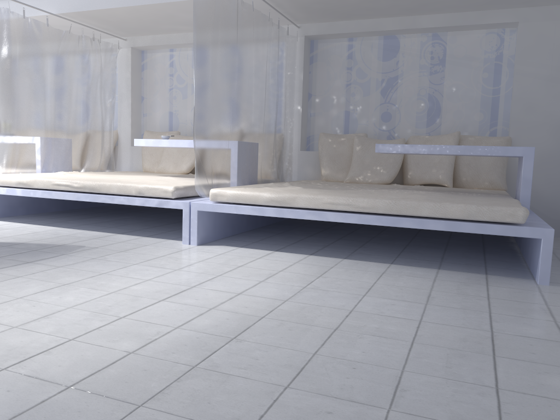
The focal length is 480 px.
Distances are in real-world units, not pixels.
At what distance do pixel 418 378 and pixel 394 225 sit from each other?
4.92 feet

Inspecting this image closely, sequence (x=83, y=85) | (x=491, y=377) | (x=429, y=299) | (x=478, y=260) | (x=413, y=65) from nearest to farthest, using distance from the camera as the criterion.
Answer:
(x=491, y=377), (x=429, y=299), (x=478, y=260), (x=413, y=65), (x=83, y=85)

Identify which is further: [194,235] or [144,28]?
[144,28]

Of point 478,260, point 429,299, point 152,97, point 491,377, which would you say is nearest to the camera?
point 491,377

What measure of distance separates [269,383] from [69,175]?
3.46m

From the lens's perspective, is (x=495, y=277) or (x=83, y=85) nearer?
(x=495, y=277)

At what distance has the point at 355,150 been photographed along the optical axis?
15.6ft

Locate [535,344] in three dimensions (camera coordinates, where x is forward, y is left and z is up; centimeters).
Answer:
(170, -90, -47)

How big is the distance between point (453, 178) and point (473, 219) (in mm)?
1907

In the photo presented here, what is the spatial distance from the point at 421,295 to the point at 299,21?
3.52 metres

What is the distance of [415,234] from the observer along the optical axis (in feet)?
13.7

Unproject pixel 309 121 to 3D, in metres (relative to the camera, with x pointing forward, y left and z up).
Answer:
(5.27, -0.32, 0.97)

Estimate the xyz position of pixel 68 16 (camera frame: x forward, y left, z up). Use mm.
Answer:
(5020, 2193, 2001)

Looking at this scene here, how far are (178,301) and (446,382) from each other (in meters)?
1.14

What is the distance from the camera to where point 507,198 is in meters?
3.30

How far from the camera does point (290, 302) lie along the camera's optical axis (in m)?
2.10

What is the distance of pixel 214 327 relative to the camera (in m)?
1.77

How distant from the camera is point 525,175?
10.7 ft

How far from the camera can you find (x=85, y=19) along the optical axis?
16.8ft

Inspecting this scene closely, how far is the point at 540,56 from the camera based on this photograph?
424 cm

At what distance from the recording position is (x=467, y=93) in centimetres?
466

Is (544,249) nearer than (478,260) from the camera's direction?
Yes

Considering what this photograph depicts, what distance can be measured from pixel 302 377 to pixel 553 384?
2.37 ft
